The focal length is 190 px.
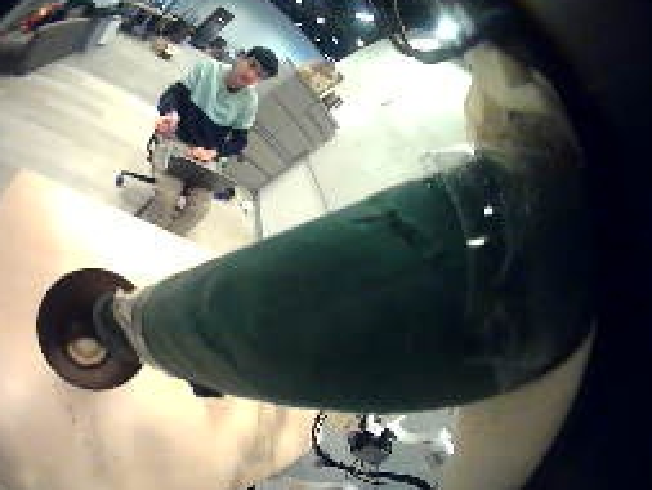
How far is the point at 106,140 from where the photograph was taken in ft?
2.383

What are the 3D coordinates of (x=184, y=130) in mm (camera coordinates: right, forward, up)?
(-717, 794, 687)

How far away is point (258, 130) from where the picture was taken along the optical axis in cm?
181.3

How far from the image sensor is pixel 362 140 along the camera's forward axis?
1.961m

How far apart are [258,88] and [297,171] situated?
1.007 metres

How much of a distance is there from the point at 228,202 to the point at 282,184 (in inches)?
27.82

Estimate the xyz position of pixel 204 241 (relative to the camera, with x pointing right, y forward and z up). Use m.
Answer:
(-0.971, 1.364, 0.049)

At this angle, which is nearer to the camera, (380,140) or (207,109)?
(207,109)

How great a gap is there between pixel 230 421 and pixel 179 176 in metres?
0.990

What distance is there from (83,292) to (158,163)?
3.128 ft

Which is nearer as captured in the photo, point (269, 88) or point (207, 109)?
point (207, 109)

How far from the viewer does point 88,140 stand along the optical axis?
57.1 cm

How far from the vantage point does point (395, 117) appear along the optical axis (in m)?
1.879

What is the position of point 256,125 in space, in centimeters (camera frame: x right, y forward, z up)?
(-61.6, 175.6, 127.1)

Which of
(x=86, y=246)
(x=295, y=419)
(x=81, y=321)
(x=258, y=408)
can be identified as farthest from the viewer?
(x=295, y=419)

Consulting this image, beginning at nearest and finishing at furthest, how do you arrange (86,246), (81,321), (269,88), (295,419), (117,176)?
1. (81,321)
2. (86,246)
3. (295,419)
4. (117,176)
5. (269,88)

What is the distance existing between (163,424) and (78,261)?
0.396 meters

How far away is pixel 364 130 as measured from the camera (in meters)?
2.001

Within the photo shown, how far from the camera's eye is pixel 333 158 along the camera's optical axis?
2.045 metres

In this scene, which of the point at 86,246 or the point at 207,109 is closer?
the point at 86,246

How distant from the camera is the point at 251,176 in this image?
7.421 ft

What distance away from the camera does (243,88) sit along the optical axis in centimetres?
82.8

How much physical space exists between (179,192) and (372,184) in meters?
1.493
